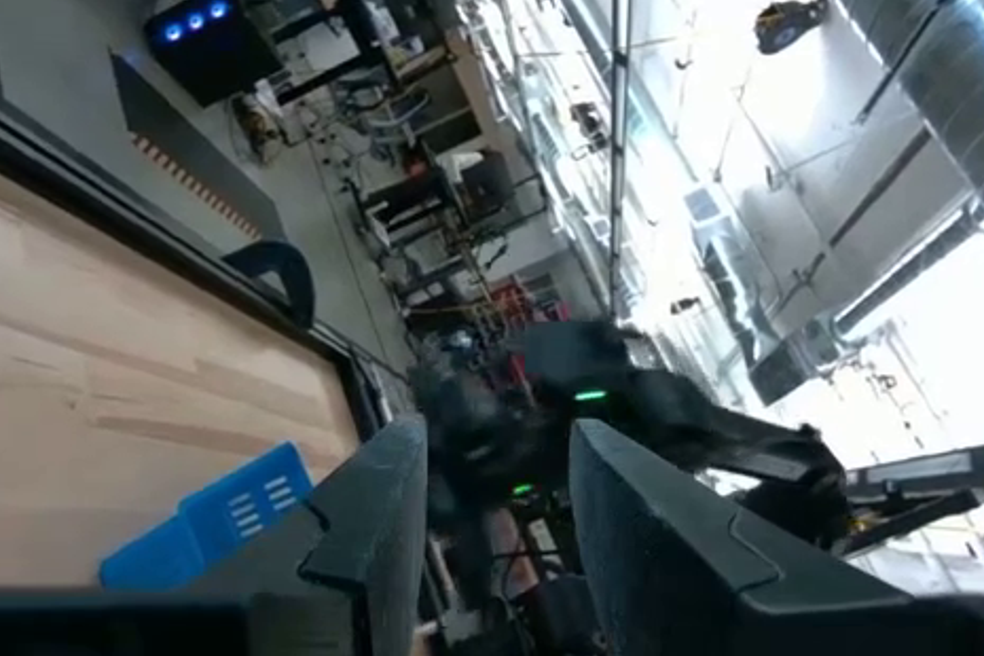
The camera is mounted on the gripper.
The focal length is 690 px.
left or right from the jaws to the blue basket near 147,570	left
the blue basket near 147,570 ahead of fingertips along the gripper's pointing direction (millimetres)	152
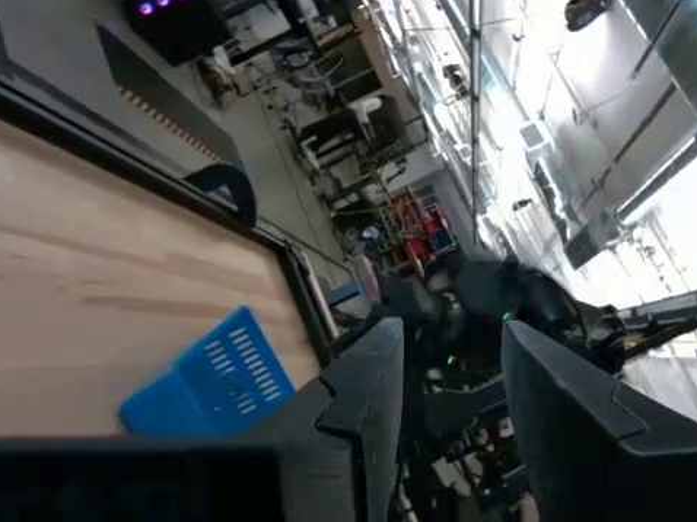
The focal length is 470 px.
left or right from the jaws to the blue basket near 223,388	left
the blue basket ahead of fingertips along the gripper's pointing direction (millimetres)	256
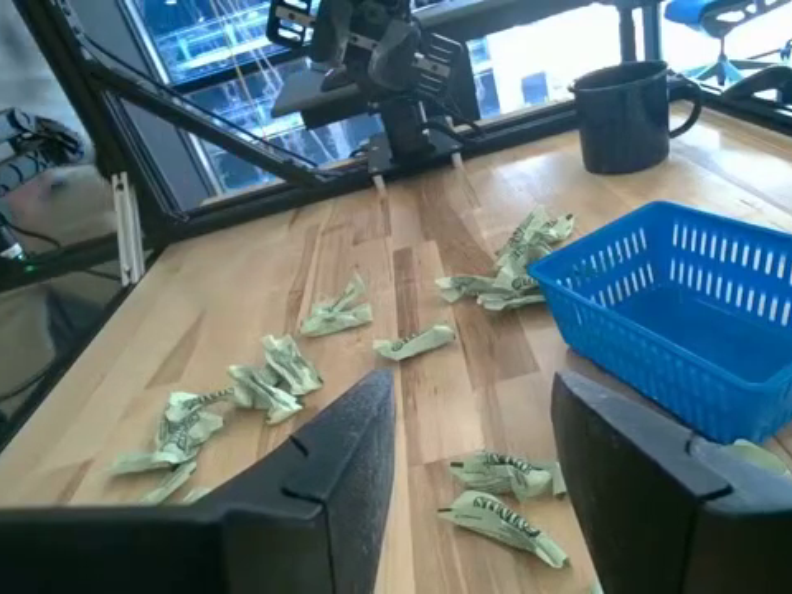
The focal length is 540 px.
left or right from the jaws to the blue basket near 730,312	right
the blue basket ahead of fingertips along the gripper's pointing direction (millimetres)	206
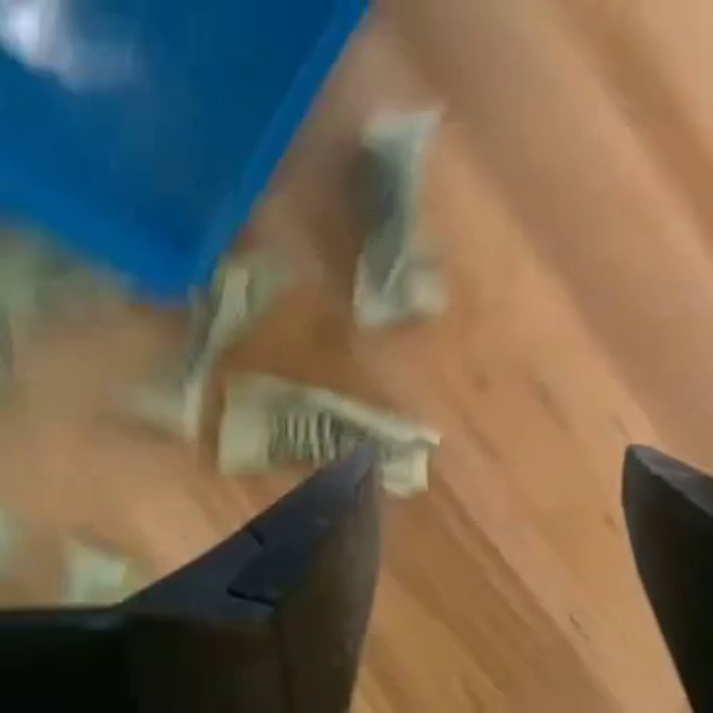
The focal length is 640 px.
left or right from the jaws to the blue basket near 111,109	left
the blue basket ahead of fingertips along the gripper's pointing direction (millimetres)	80
